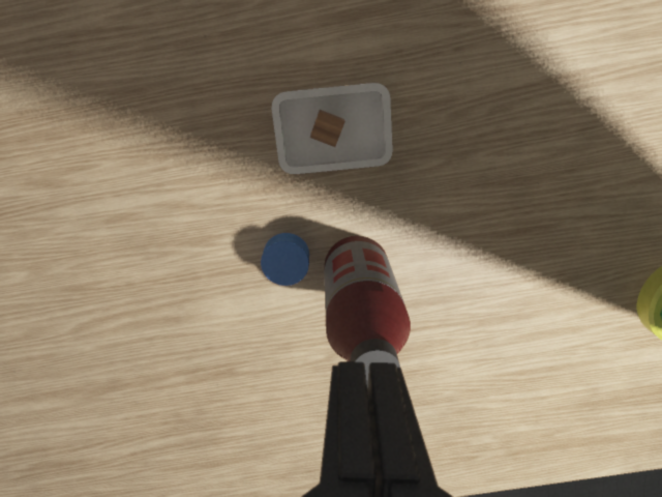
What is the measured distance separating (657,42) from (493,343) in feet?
0.961

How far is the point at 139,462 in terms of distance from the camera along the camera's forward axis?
19.93 inches

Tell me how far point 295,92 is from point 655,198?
0.332 meters

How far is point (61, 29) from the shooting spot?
13.79 inches

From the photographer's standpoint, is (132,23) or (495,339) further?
(495,339)

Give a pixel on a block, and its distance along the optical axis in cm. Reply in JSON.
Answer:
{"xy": [327, 128], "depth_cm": 35.8}

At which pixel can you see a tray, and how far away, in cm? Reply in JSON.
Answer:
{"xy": [356, 137], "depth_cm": 38.1}

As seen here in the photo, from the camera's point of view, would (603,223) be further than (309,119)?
Yes

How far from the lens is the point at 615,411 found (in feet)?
1.627

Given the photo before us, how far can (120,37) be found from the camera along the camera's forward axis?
35.3 centimetres

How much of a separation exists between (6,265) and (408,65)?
398 millimetres

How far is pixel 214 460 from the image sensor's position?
50.8 cm

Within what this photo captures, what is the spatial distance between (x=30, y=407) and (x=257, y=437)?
0.779 feet

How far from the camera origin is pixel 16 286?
1.399 feet

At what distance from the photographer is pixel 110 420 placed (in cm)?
48.5

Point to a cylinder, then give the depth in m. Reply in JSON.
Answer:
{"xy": [286, 259], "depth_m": 0.398}

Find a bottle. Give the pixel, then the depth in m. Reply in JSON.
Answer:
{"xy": [363, 303], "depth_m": 0.304}

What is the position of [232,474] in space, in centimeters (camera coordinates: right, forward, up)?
(-11.2, 51.6, -25.6)

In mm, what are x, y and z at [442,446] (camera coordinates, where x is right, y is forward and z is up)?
(124, 508, -221)

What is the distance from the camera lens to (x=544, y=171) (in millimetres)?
399

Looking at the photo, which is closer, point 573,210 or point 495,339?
point 573,210
